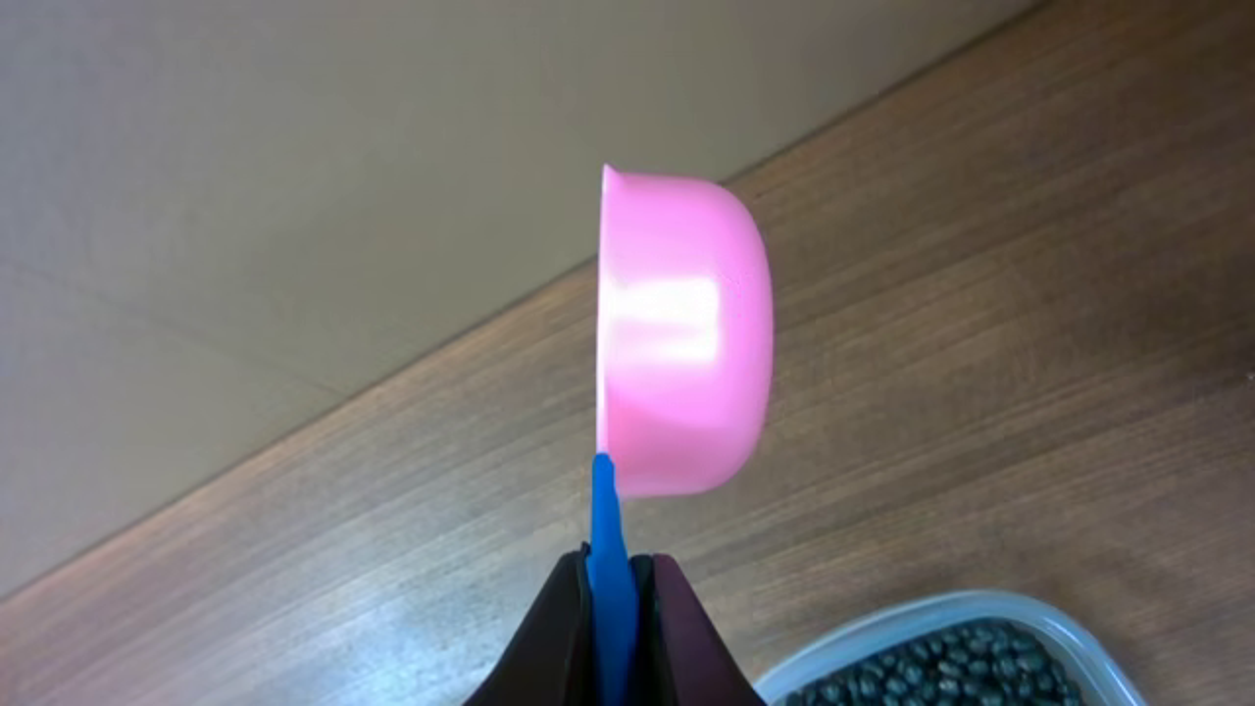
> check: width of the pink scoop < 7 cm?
Yes.
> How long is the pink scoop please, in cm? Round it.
6
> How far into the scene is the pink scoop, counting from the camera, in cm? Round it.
11
